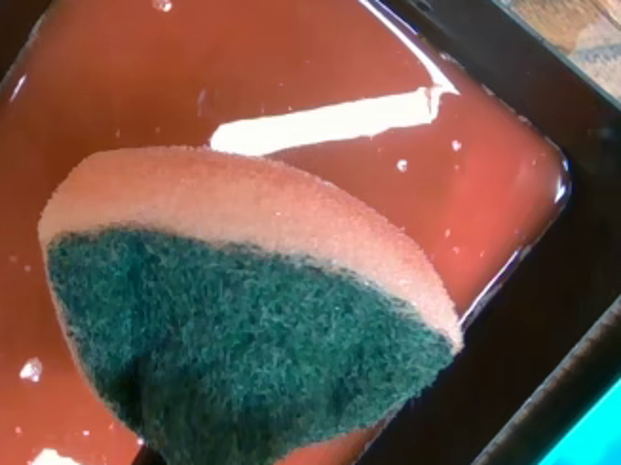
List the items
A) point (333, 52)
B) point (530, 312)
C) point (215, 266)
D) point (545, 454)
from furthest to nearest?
1. point (545, 454)
2. point (530, 312)
3. point (333, 52)
4. point (215, 266)

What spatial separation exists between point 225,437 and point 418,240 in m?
0.152

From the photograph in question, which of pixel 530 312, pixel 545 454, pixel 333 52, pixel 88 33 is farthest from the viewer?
pixel 545 454

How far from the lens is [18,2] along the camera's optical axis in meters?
0.146

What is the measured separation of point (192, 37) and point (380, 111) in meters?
0.063

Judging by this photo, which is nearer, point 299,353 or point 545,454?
point 299,353

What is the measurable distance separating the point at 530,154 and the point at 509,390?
7.7 centimetres

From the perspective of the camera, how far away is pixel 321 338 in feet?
0.260

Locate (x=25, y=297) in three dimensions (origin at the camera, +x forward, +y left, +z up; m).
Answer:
(0.186, 0.091, -0.021)

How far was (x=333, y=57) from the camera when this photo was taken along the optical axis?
19.4cm

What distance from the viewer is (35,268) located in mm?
185

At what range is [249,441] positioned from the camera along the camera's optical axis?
0.075 meters

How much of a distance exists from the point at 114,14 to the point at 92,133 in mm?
35

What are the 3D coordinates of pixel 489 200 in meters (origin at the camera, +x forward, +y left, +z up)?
(0.220, -0.058, 0.011)

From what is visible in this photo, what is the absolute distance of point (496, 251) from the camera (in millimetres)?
226

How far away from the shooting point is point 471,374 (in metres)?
0.220

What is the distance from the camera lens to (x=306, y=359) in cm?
7.8

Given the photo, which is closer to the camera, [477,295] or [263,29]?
[263,29]

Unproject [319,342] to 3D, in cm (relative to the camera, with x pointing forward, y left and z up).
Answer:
(7.9, -0.1, -1.4)

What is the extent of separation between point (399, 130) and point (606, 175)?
0.211ft

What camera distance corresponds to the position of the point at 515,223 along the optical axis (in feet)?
0.739

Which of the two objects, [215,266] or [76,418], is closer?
[215,266]

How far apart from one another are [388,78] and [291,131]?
34 mm
